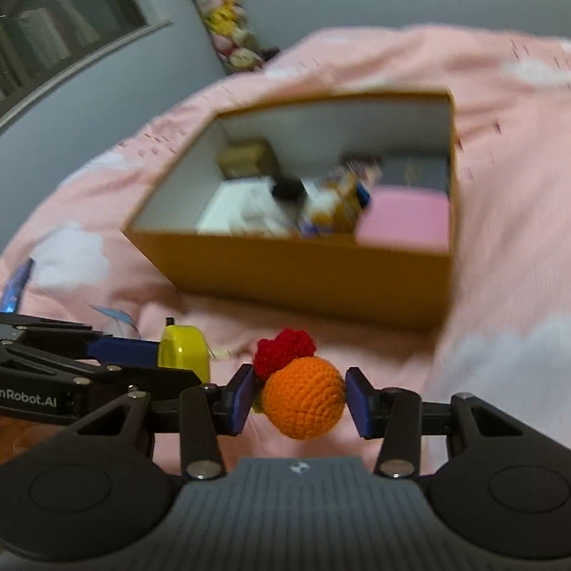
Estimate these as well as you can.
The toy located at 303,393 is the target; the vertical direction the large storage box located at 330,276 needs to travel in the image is down.
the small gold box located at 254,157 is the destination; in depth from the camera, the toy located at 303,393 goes farther
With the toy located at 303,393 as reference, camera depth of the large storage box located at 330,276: farther.
